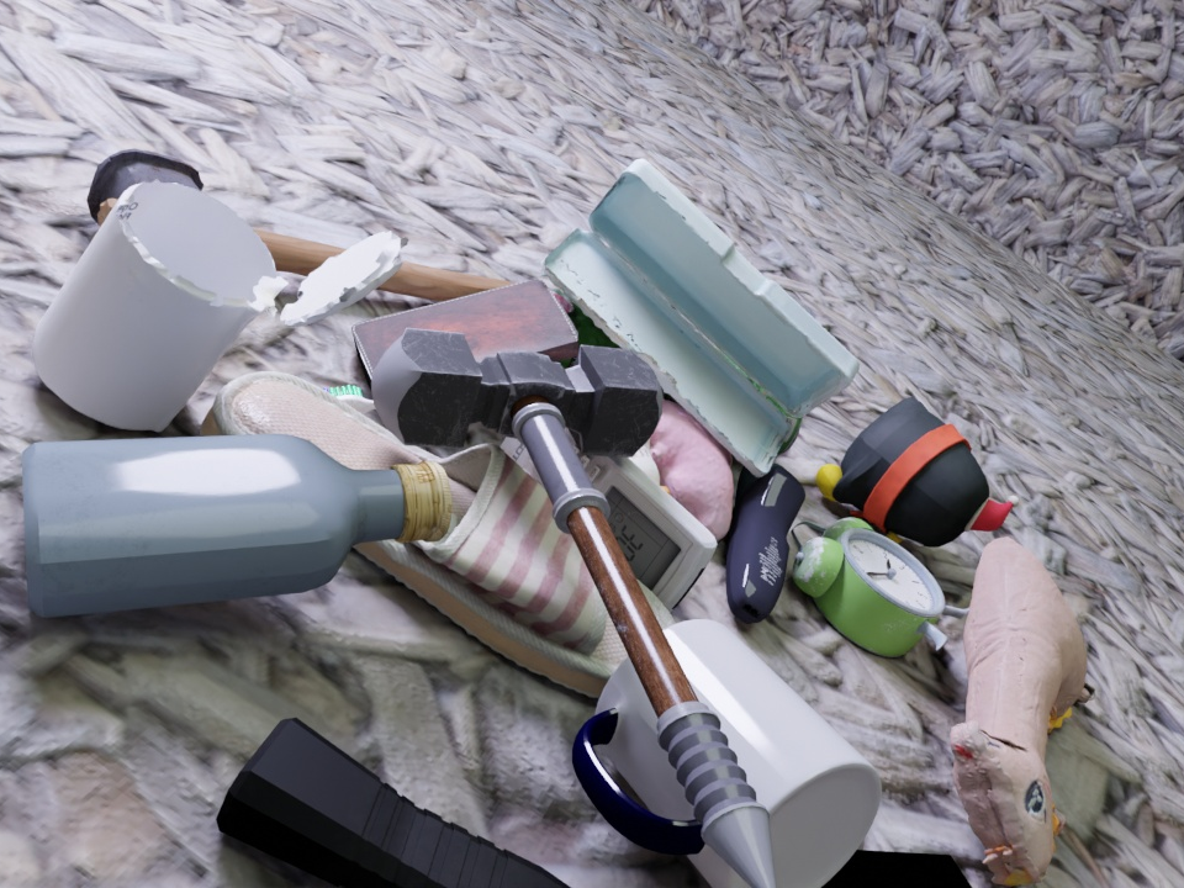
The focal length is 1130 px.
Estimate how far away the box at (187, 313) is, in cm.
51.2
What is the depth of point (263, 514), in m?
0.43
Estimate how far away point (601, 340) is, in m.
0.76
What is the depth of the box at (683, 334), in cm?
72.2
